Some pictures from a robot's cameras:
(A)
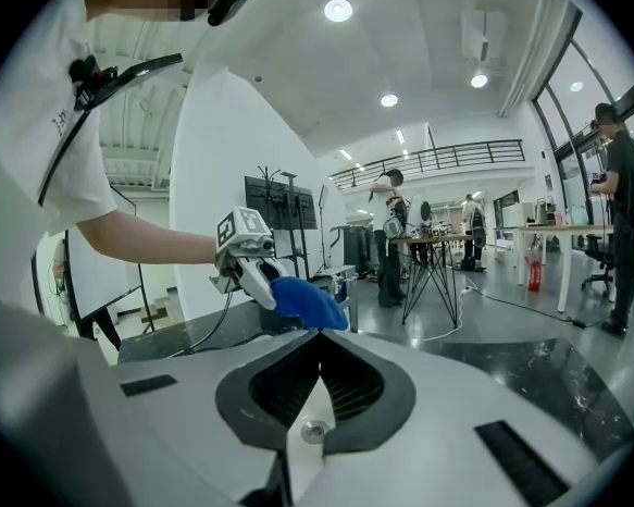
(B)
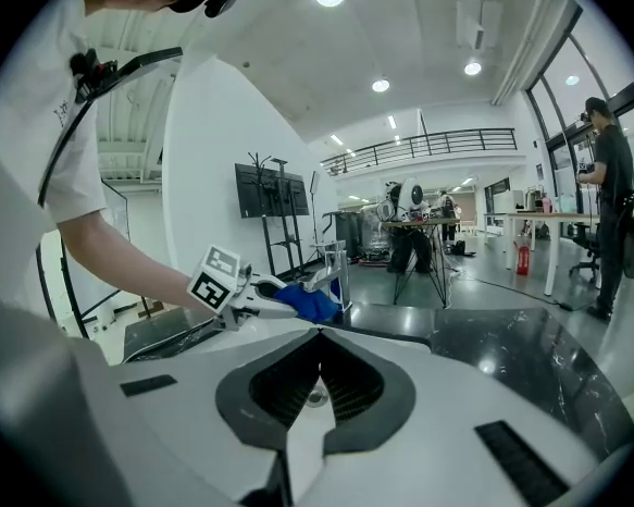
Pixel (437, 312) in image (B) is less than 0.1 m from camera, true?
No.
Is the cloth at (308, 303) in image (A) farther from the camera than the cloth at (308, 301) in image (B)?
No.
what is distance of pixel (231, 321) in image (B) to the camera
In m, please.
0.25 m.
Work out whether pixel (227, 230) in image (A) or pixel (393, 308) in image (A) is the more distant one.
Pixel (393, 308) in image (A).
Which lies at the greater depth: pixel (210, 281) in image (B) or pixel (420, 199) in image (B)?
Pixel (420, 199) in image (B).
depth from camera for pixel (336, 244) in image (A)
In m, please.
3.22 m.
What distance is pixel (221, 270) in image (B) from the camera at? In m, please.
0.23 m.
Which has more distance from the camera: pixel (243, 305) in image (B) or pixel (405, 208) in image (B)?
Pixel (405, 208) in image (B).
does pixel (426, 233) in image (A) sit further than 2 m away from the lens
No.
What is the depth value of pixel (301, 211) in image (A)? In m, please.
2.25 m.
